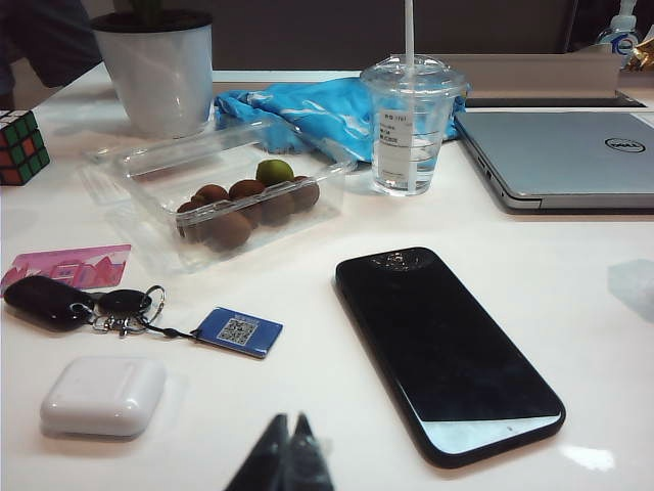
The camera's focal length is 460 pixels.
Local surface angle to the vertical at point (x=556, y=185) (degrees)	89°
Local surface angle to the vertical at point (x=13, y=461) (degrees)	90°
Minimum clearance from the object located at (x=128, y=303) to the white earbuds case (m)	0.052 meters
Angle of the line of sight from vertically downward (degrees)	56°
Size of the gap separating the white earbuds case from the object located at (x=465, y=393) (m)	0.116 meters
